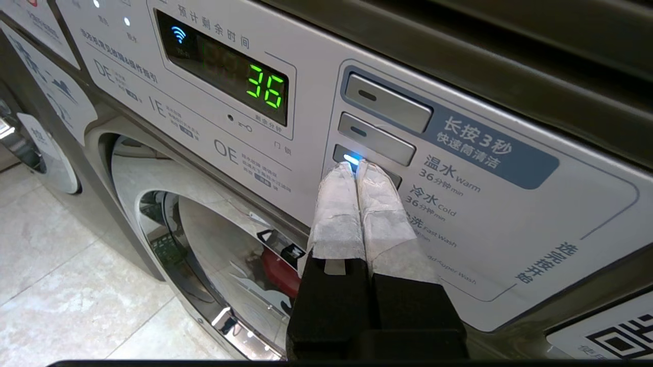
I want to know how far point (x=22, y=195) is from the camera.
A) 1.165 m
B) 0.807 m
A

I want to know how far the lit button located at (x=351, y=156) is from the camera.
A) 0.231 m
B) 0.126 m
B

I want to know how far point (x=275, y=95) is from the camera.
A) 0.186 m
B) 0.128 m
B

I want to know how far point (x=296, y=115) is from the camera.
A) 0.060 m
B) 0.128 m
B

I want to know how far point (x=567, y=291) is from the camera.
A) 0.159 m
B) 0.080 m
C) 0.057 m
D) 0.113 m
D

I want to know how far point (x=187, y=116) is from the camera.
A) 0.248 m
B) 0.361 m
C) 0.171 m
C

